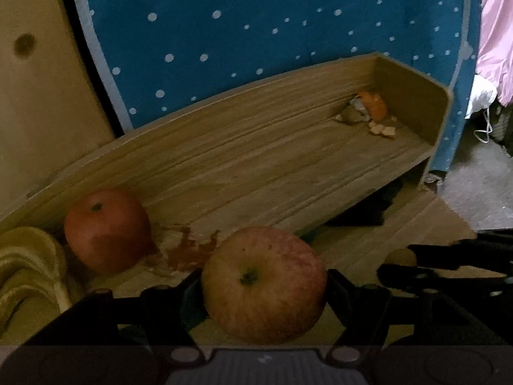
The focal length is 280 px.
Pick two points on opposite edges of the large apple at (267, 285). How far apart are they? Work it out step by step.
Physical size ≈ 5.9 cm
Endpoints: (202, 285), (325, 285)
Apparent size = 325 − 202 = 123 px
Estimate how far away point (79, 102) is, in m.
0.163
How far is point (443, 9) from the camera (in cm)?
21.2
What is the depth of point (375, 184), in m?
0.238
